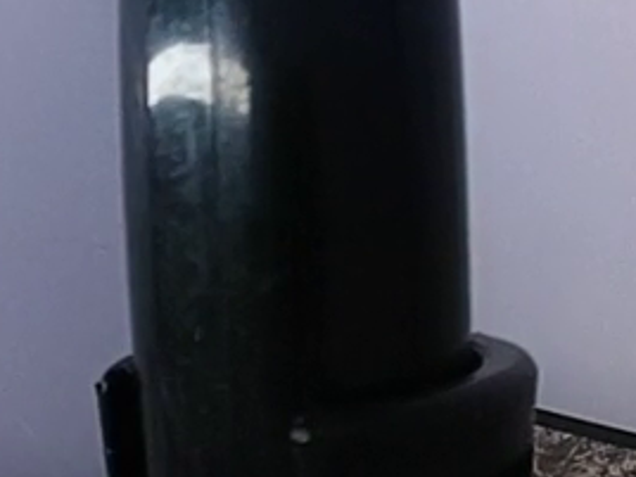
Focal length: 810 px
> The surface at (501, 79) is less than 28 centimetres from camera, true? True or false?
false
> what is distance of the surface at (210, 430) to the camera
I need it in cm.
6.3 centimetres
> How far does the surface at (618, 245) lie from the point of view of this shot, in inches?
21.3 inches
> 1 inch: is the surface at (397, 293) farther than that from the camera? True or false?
true
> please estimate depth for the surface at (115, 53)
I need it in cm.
80.8 centimetres
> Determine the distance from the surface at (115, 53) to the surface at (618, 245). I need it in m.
0.534 metres
